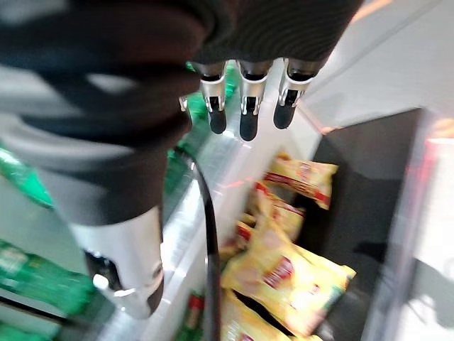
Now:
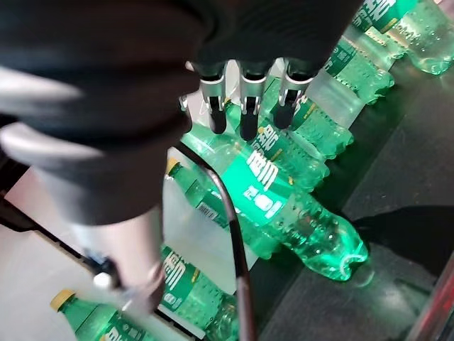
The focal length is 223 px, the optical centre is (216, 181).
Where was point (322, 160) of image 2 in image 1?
hidden
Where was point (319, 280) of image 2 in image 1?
hidden
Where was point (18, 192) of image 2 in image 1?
out of view
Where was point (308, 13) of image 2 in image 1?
on the gripper
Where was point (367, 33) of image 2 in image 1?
hidden
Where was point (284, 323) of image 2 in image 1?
hidden
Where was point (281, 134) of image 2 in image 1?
hidden
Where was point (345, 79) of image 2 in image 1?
hidden
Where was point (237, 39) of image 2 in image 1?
on the gripper
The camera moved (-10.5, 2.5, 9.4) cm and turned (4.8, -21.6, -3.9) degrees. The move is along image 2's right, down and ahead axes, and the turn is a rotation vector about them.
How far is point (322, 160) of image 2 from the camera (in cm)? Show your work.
Same point in image 1: hidden, so can't triangulate
Depth by eye ≈ 37.4 cm
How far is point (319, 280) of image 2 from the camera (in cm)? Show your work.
Same point in image 1: hidden, so can't triangulate
Depth by eye ≈ 23.6 cm
